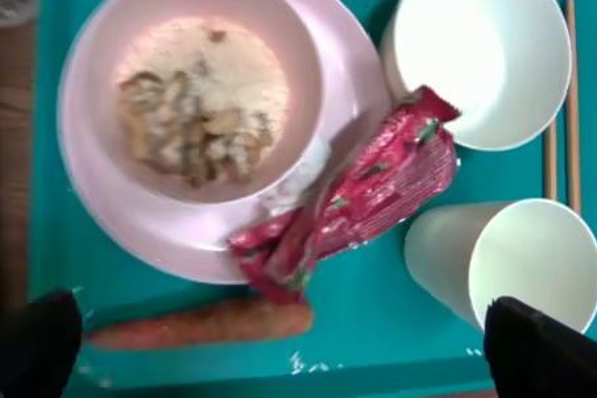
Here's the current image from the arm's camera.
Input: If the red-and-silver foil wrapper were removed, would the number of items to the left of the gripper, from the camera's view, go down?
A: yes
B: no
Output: B
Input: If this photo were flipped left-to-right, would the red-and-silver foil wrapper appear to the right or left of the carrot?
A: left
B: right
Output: A
